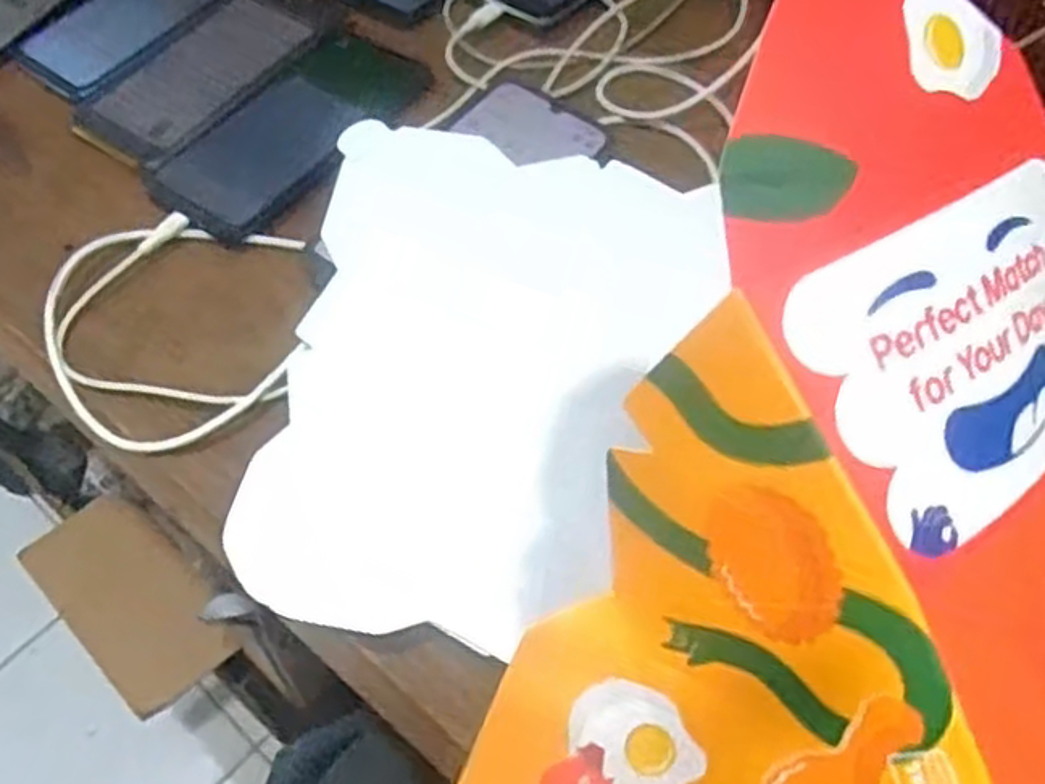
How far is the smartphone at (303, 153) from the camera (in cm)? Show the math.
Opposite edges: (191, 222), (407, 57)
True span across the line of sight ≈ 15.1 cm
Apparent span = √((407 − 191)² + (222 − 57)²) = 272 px
Focal length ≈ 1000 px
Depth = focal length × true span / apparent span = 1000 × 15.1 / 272 = 55.5 cm
